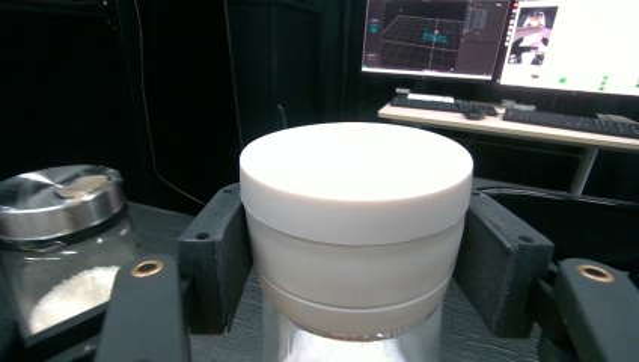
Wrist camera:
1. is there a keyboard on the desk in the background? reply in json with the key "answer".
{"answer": "yes"}
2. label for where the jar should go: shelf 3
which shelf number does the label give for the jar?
the label says shelf 3.
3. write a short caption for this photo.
a robot gripper holds a white-topped container next to a glass jar on a dark surface.
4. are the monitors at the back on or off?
the monitors are on.
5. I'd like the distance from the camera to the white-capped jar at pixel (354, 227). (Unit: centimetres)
6.3 cm
